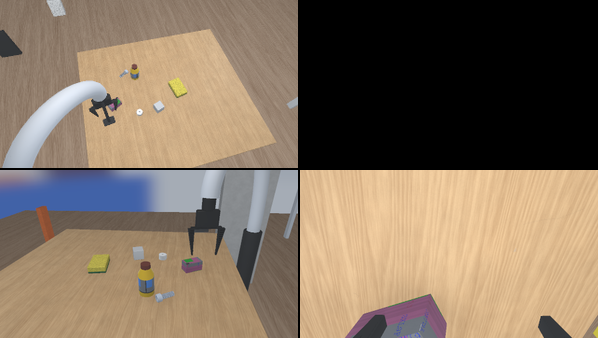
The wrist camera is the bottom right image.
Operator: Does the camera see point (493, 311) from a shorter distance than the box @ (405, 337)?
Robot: No.
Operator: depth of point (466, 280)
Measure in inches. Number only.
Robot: 4.8
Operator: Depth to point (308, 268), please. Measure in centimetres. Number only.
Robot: 12.8
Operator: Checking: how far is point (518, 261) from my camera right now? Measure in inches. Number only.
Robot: 4.4
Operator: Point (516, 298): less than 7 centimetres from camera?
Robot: No.
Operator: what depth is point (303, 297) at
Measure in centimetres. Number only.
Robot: 14.1
